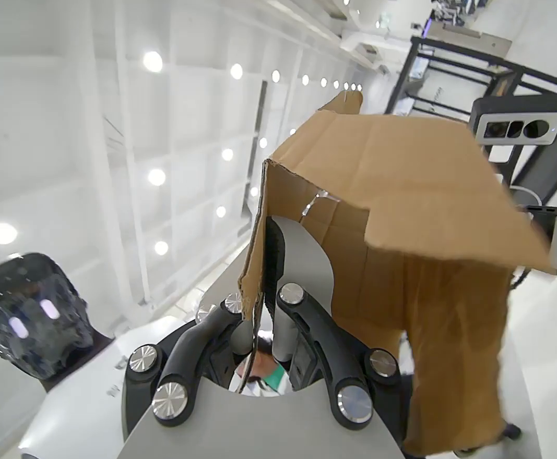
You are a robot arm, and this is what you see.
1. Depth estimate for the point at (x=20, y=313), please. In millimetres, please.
373 millimetres
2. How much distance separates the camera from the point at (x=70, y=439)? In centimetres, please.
26.1 centimetres
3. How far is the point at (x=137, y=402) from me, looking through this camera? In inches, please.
2.4 inches
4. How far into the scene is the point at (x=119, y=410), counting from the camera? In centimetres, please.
29.0 centimetres
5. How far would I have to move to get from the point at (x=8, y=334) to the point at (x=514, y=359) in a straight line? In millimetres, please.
834 millimetres
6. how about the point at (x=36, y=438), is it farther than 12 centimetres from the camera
yes
